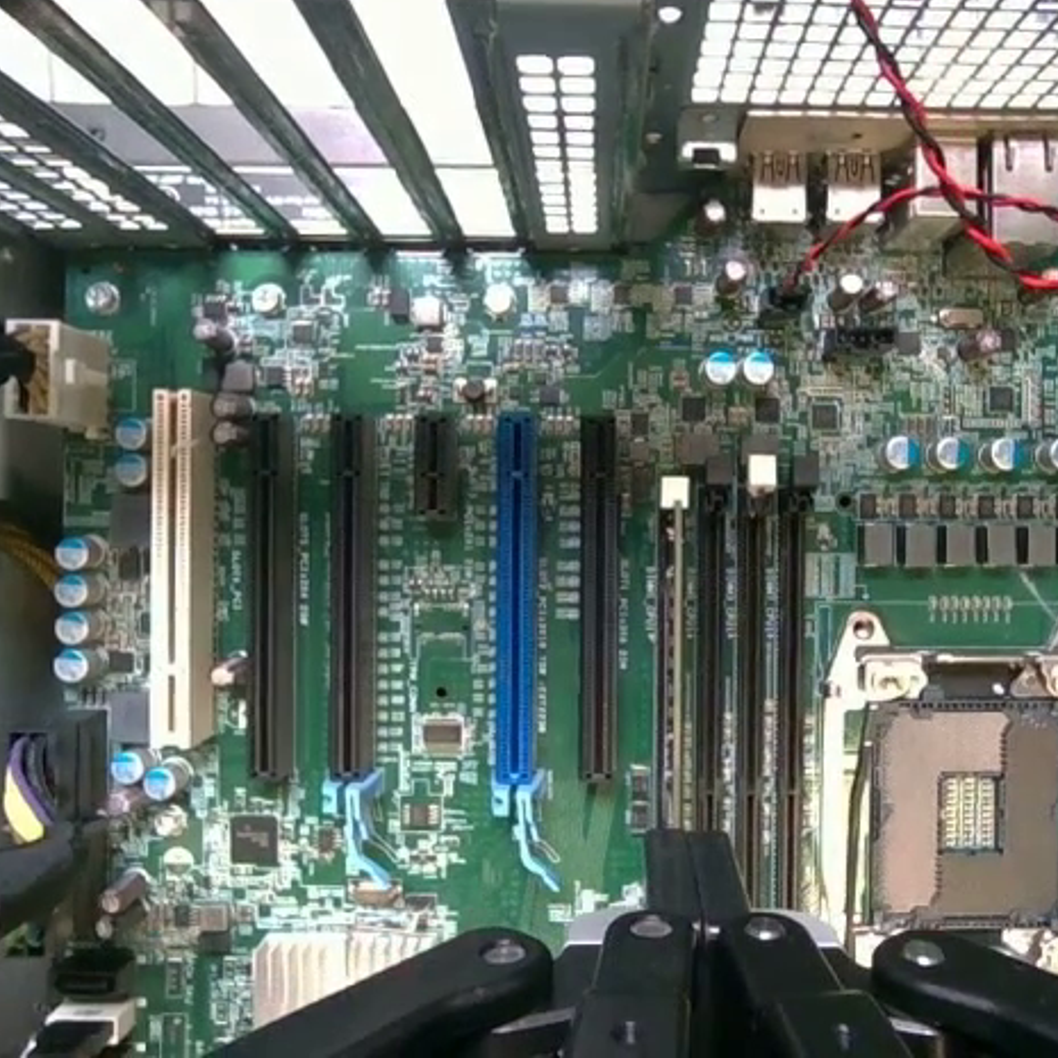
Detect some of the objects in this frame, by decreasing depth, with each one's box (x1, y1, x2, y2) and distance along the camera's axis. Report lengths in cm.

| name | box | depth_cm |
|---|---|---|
| black memory slot | [653, 510, 685, 828] | 22.8 |
| black memory slot | [694, 485, 730, 830] | 22.6 |
| black memory slot | [776, 489, 812, 910] | 22.5 |
| black memory slot | [733, 496, 769, 906] | 22.5 |
| silver heatsink | [253, 931, 437, 1028] | 22.1 |
| black memory slot | [328, 416, 375, 778] | 22.1 |
| blue expansion slot | [491, 412, 539, 817] | 22.1 |
| black memory slot | [580, 414, 621, 783] | 22.0 |
| black expansion slot | [412, 412, 462, 523] | 21.9 |
| black expansion slot | [246, 414, 298, 778] | 21.8 |
| white expansion slot | [148, 389, 216, 749] | 21.2 |
| white power connector | [5, 319, 111, 437] | 20.9 |

